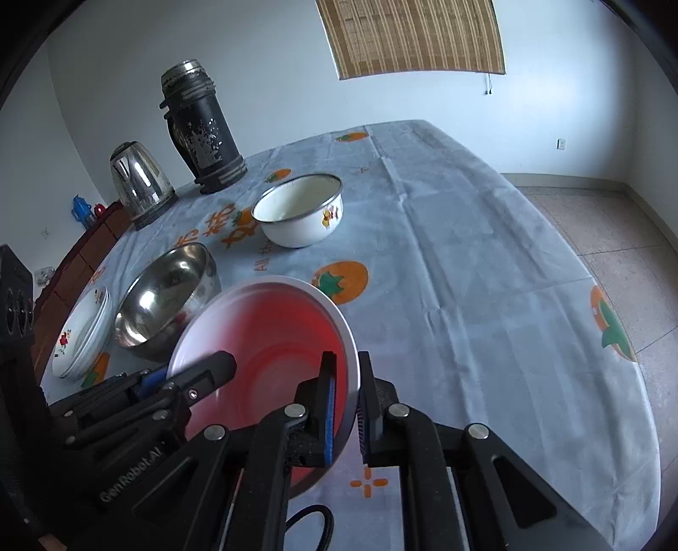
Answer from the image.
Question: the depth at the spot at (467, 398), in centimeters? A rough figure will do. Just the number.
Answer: 14

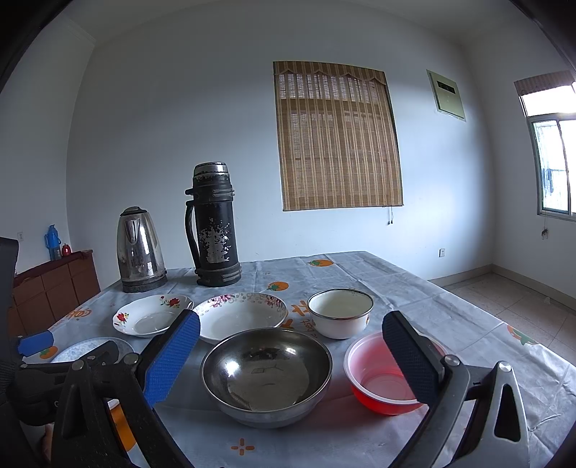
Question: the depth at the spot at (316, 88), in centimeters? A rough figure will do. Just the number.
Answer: 172

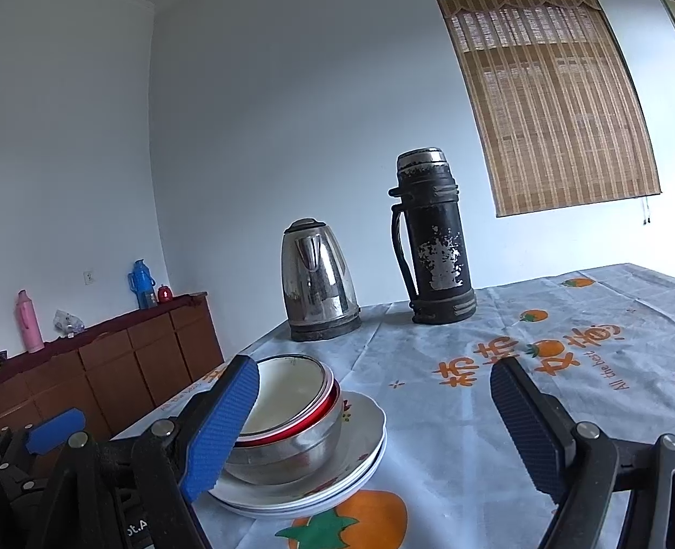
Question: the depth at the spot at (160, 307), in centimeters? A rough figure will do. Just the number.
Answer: 219

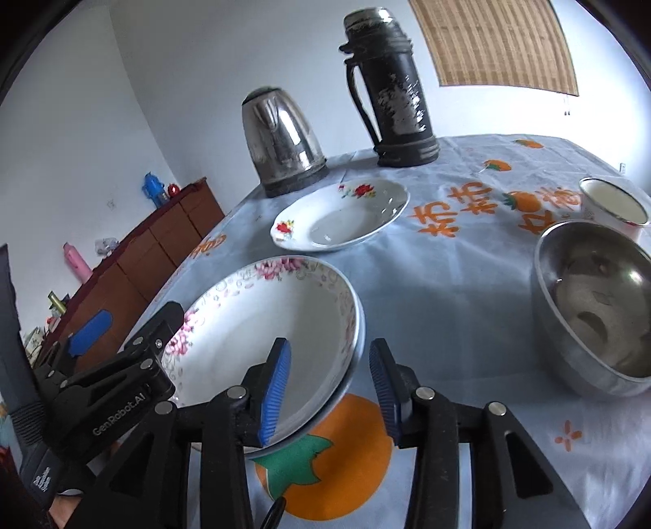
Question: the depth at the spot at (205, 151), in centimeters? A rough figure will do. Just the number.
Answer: 190

